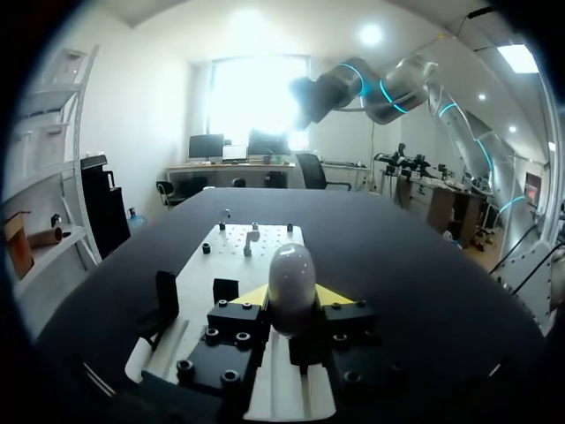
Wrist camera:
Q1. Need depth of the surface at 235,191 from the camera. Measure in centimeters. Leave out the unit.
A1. 62.7

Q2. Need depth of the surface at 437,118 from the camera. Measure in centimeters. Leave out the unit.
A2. 214.8

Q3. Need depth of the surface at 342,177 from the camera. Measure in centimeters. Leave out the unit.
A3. 250.3

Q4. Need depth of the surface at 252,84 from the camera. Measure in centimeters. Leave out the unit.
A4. 231.8

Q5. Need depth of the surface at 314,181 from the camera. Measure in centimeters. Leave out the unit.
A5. 182.6

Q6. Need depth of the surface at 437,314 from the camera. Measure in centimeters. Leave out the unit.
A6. 13.3

